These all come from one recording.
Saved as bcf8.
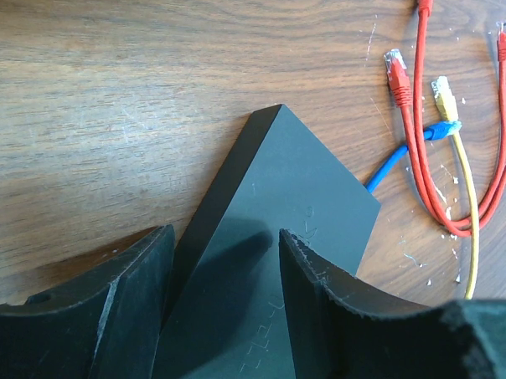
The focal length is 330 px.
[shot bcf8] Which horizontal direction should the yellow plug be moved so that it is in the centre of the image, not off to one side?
left

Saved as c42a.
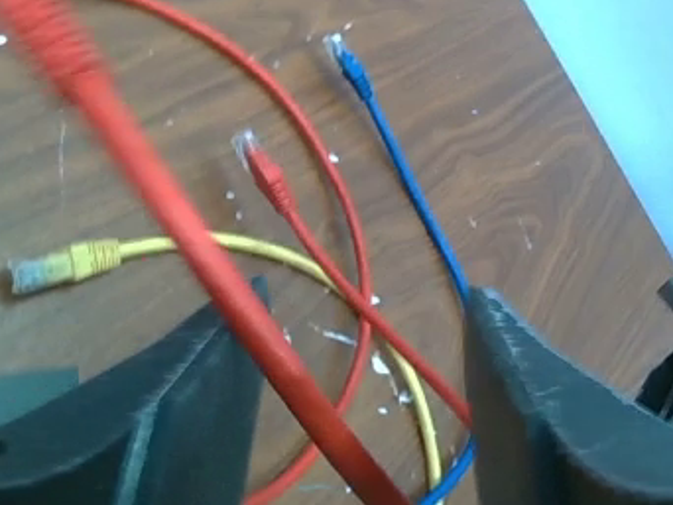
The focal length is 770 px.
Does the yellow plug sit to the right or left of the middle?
left

